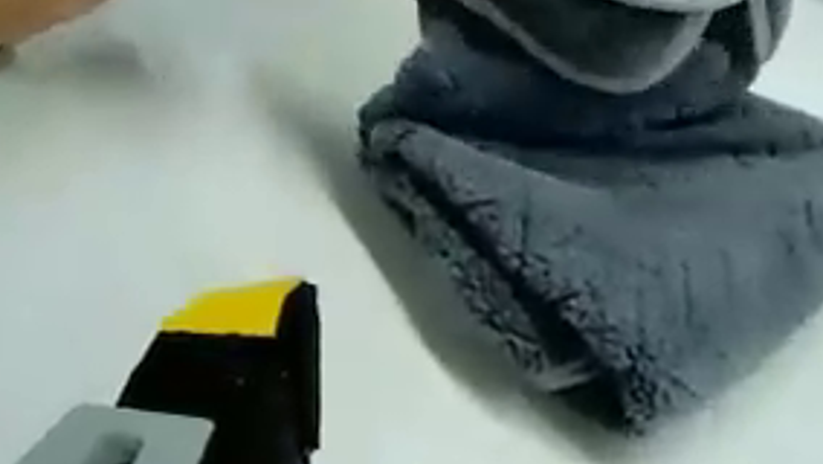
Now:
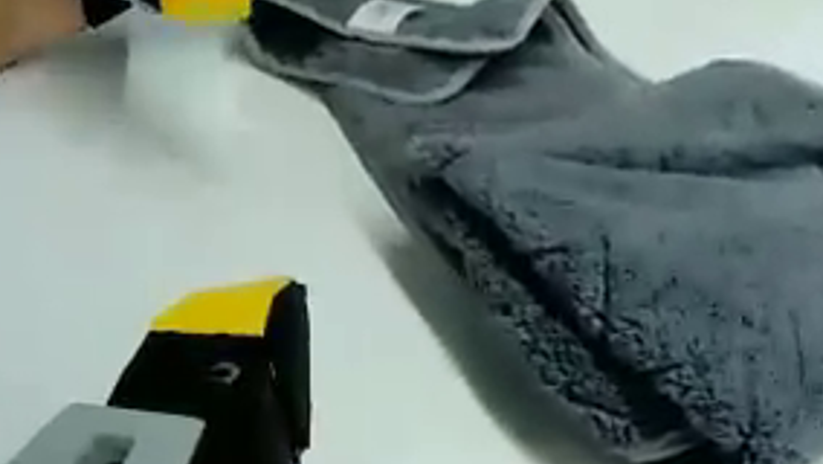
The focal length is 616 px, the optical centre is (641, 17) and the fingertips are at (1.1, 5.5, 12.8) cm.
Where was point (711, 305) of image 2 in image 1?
[610, 249]
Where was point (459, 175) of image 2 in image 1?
[411, 148]
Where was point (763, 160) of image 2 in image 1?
[680, 147]
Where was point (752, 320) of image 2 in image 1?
[645, 264]
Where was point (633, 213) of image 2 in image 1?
[554, 177]
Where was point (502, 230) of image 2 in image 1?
[443, 189]
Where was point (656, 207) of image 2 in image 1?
[575, 175]
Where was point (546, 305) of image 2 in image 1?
[477, 249]
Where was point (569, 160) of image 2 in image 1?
[507, 141]
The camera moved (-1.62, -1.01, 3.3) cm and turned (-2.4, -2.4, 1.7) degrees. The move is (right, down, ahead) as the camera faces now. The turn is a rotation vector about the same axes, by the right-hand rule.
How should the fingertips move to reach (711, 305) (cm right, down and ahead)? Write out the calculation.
Match in image 1: (610, 249)
Lens distortion: too large to triangulate
Estimated depth ≈ 13.6 cm
Right of the camera ≈ 1.7 cm
Down from the camera ≈ 6.9 cm
From the fingertips = (right, down, depth) − fingertips = (1.7, 6.9, 13.6) − (1.1, 5.5, 12.8) = (0.6, 1.4, 0.8) cm
If I closed now, would that point be between the fingertips? maybe
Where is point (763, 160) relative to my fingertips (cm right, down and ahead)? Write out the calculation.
Match in image 1: (680, 147)
Lens distortion: small
Without the rotation = (680, 147) rotated by (2.4, 2.4, -1.7) degrees = (709, 119)
Disparity in x = 709 − 763 = -54 px
Pixels from centre = 709 − 641 = 68 px
Depth = (focal length × move right − pixels from centre × move ahead) ÷ disparity = (616 × (-1.62) − 68 × 3.3) ÷ (-54) = (-997.92 − 224.4) ÷ (-54) = -1222.32 ÷ (-54) = 22.6 cm
Right of the camera ≈ 4.6 cm
Down from the camera ≈ 5.4 cm
From the fingertips = (right, down, depth) − fingertips = (4.6, 5.4, 22.6) − (1.1, 5.5, 12.8) = (3.5, -0.1, 9.8) cm
If I closed now, would that point be between the fingertips? no
